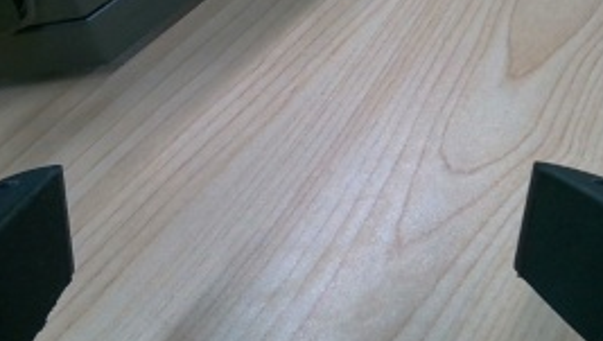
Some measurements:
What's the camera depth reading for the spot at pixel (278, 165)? About 156 millimeters.
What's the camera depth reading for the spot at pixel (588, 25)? About 190 millimeters.
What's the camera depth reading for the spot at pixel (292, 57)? About 191 millimeters.
